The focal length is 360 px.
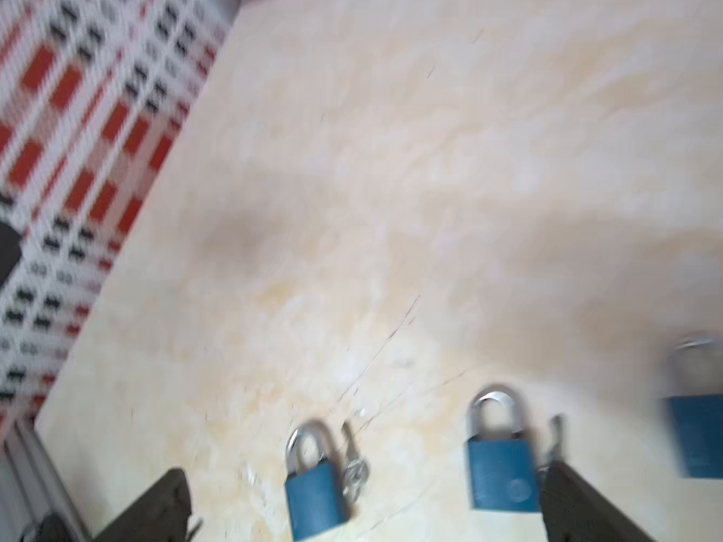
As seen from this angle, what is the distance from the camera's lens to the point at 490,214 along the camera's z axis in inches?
10.86

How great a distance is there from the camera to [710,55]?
0.783ft

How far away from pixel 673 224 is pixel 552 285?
0.072m

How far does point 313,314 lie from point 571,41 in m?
0.296

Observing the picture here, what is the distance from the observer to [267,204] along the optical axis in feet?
1.370

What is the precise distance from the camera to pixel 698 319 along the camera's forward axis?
0.638 feet

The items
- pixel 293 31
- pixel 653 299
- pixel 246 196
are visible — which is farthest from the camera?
pixel 293 31

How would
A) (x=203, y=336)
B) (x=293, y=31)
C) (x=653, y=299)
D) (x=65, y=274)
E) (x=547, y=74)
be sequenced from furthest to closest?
(x=65, y=274), (x=293, y=31), (x=203, y=336), (x=547, y=74), (x=653, y=299)

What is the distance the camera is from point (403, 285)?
0.292 m

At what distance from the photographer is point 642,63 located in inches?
10.19

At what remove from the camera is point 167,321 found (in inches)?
17.26

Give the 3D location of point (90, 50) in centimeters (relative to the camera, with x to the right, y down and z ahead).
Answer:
(-39.8, -30.3, 54.4)

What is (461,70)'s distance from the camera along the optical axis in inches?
13.39

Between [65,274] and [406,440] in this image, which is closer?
[406,440]

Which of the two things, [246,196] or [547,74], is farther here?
[246,196]

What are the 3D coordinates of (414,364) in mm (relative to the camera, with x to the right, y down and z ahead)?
(39, 65, 265)

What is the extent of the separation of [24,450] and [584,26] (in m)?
0.805

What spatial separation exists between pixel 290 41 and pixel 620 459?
0.563 meters

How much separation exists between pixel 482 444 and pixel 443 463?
3.3 centimetres

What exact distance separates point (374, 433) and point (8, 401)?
0.616 metres

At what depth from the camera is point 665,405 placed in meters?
0.188

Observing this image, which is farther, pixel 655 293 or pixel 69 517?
pixel 69 517

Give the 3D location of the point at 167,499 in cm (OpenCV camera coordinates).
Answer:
(-4.8, 5.3, 8.9)
